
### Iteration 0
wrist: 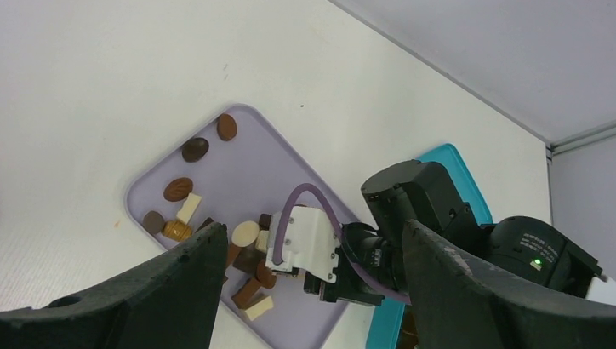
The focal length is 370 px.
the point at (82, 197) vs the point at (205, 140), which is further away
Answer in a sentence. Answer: When the point at (82, 197) and the point at (205, 140) are compared by camera distance, the farther is the point at (205, 140).
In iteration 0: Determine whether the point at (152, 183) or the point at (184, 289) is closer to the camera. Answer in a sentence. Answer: Of the two, the point at (152, 183) and the point at (184, 289), the one nearest the camera is the point at (184, 289).

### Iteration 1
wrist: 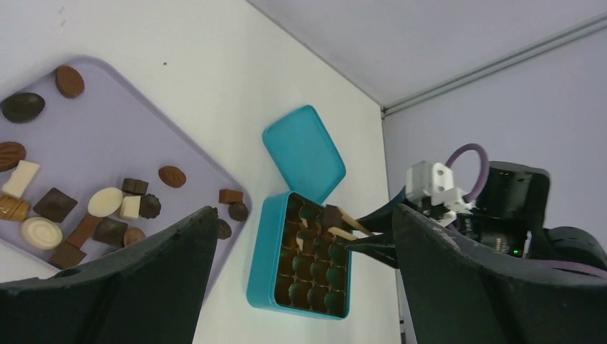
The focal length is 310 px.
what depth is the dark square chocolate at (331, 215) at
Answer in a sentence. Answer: The distance between the camera and the dark square chocolate at (331, 215) comes out to 39.5 cm.
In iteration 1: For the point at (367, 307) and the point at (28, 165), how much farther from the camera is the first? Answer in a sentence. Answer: The depth offset of the point at (367, 307) relative to the point at (28, 165) is 38.0 cm.
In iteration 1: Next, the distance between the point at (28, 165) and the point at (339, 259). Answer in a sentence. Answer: The distance of the point at (28, 165) from the point at (339, 259) is about 46.3 cm.
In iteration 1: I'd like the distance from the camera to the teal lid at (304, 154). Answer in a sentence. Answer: The camera sees the teal lid at (304, 154) at a depth of 64.1 cm.
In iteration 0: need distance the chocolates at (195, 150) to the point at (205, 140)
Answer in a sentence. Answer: The estimated distance from the point at (205, 140) to the chocolates at (195, 150) is 1.7 cm.
